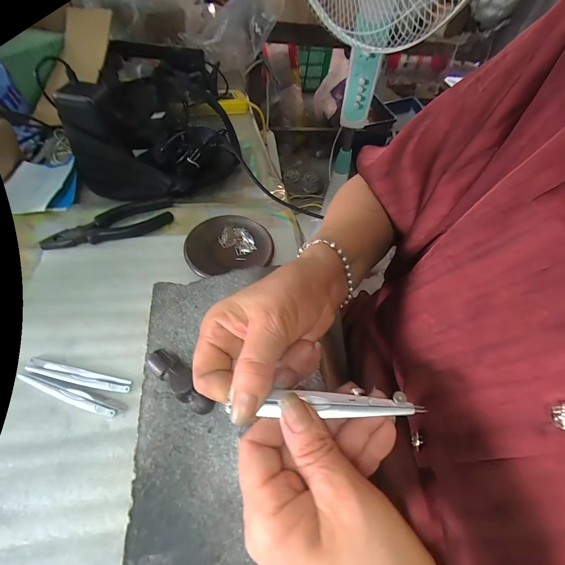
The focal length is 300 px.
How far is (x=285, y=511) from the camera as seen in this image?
0.423 ft

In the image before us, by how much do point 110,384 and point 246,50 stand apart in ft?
2.706

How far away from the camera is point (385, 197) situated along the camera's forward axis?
29.0 cm

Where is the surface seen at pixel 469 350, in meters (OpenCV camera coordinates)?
(0.117, 0.043, 0.186)

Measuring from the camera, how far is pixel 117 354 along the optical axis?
1.016 ft

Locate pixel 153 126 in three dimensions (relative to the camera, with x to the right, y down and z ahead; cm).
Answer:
(-22.0, -26.6, 50.7)

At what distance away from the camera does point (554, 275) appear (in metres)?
0.157

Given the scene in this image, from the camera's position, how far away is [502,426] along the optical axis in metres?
0.164

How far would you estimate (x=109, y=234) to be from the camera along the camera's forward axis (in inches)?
15.47

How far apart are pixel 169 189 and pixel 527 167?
431 mm

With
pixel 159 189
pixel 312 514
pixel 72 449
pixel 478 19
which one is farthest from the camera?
pixel 478 19

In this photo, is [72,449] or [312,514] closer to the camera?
[312,514]

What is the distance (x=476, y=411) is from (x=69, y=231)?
18.33 inches

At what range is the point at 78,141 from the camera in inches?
16.96

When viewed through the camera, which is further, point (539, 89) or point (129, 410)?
point (129, 410)

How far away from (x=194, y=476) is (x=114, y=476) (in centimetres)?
9.1

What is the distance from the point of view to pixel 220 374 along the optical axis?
18.1 centimetres

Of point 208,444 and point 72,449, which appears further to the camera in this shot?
point 72,449

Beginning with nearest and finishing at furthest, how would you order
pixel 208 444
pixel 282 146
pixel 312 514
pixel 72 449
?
pixel 312 514, pixel 208 444, pixel 72 449, pixel 282 146

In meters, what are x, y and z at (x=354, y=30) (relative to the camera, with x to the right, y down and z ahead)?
(0.129, -0.450, 0.532)

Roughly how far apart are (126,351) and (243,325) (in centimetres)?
19.3

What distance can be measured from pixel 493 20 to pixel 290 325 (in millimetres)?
1171

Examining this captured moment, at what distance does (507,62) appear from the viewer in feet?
0.625
